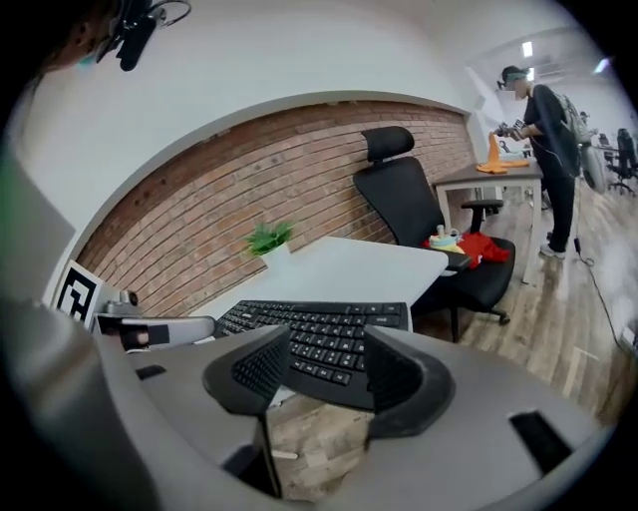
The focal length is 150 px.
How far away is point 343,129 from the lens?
0.70 m

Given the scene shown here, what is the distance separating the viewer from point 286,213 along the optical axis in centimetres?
70.3

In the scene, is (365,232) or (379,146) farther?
(365,232)

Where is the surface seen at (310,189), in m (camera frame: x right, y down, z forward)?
(-0.060, -0.331, 0.717)

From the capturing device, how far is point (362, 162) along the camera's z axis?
777 millimetres

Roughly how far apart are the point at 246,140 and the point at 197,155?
9.57 inches

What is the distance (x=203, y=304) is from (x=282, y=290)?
1.869 feet

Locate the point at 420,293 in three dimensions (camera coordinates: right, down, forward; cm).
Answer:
(14.9, 5.8, 20.6)

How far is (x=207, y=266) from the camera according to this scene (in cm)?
62.3

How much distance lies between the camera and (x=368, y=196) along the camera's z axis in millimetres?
687

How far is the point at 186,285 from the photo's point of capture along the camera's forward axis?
0.60 metres

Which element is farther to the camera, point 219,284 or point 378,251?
point 219,284

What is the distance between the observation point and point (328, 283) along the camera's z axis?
344 mm

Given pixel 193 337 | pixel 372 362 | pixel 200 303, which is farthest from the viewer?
pixel 200 303

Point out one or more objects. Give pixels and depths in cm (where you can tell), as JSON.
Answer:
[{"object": "keyboard", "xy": [320, 335], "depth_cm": 19.1}, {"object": "office chair", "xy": [420, 210], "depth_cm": 73.5}, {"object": "person", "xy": [543, 131]}]

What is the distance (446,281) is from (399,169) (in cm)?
63.9

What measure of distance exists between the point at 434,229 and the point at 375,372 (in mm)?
927

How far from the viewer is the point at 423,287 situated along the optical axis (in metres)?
0.21
